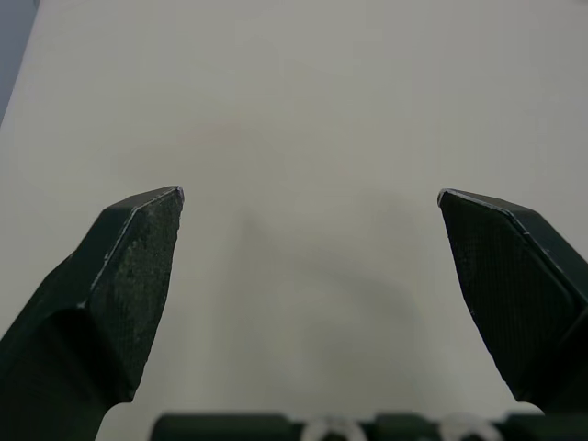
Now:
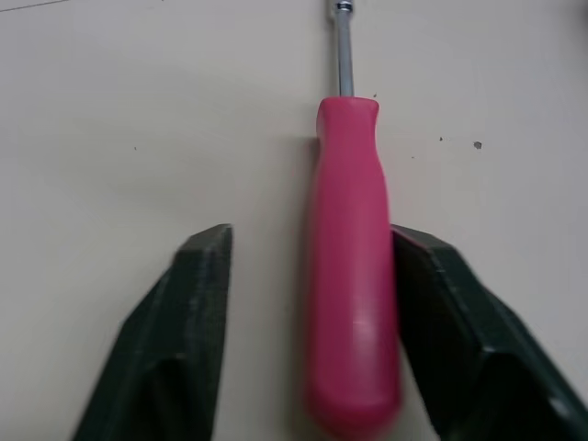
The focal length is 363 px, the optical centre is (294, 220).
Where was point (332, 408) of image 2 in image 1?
out of view
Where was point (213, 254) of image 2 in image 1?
on the gripper
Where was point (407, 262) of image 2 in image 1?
on the gripper
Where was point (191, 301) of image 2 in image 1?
on the gripper
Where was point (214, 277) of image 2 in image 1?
on the gripper
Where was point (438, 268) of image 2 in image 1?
on the gripper
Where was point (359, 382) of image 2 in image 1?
out of view
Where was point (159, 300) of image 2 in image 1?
on the gripper
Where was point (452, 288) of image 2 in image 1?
on the gripper
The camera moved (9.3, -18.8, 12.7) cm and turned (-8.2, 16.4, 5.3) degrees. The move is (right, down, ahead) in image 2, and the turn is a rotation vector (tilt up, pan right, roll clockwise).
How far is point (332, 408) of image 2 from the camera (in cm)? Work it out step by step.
In image 1: out of view, so can't triangulate
Depth by eye ≈ 7.0 cm
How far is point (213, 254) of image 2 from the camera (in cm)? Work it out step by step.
In image 1: it moves with the camera, so can't triangulate
Depth by eye ≈ 7.8 cm
